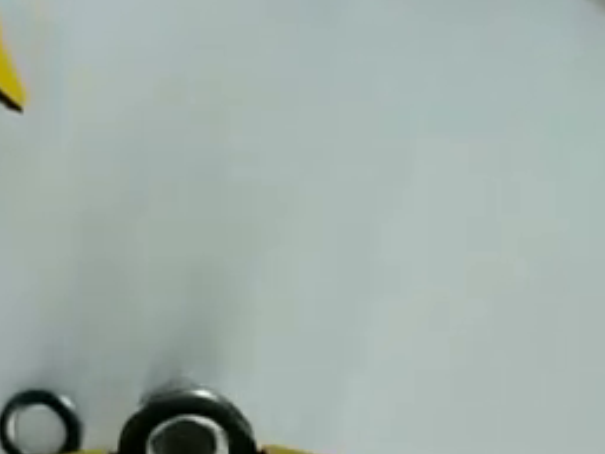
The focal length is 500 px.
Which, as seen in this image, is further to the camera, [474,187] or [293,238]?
[474,187]

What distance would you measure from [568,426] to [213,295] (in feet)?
0.71

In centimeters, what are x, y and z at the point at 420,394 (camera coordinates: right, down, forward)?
(5.8, 7.6, 22.1)

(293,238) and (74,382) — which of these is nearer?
(74,382)

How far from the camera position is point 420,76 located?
0.27 m

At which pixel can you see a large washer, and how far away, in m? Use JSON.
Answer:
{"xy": [182, 450], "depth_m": 0.126}

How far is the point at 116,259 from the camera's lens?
197 mm

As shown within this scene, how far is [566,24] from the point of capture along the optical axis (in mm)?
333

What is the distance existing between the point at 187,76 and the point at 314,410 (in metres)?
0.16

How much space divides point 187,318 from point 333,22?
0.18 m

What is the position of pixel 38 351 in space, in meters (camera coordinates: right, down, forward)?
(-0.105, 0.052, 0.177)

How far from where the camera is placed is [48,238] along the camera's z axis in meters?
0.19

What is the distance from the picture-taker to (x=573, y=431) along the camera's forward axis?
24.4 cm

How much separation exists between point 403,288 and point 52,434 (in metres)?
0.17

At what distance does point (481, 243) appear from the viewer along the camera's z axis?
9.88 inches

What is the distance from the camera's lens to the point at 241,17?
0.25 meters

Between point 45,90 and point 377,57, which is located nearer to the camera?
point 45,90

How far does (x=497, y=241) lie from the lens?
255mm
